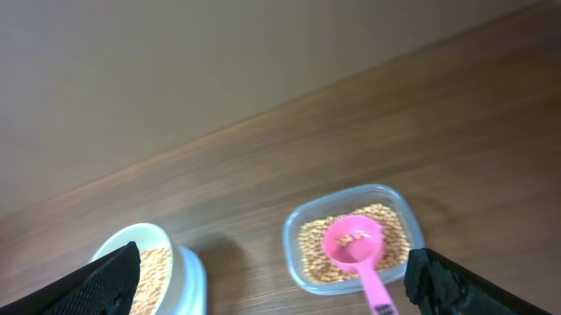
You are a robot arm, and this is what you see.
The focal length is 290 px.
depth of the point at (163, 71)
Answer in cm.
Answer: approximately 52.9 centimetres
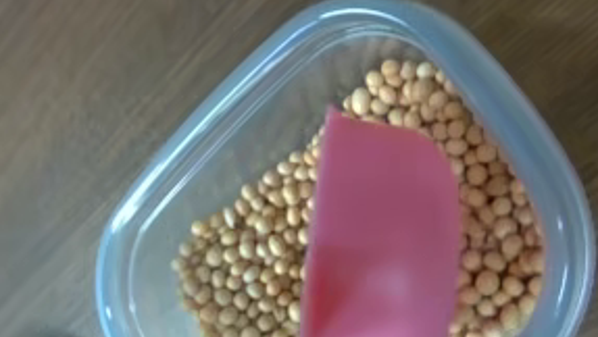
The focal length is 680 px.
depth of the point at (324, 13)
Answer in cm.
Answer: approximately 18.6 centimetres
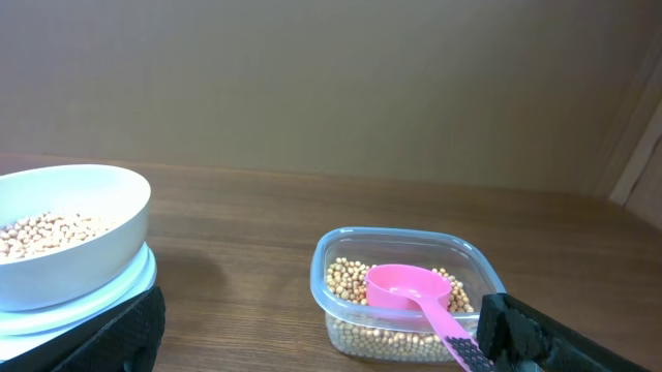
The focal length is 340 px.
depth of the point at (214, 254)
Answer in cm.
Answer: approximately 40.2 centimetres
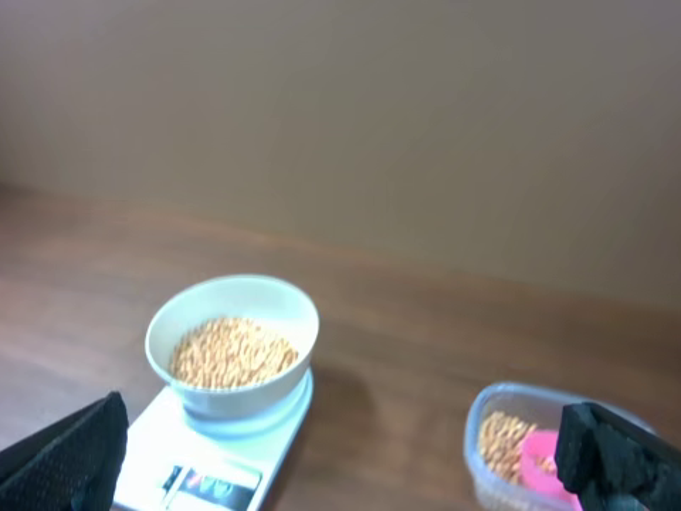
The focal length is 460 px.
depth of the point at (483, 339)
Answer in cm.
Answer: approximately 59.8 centimetres
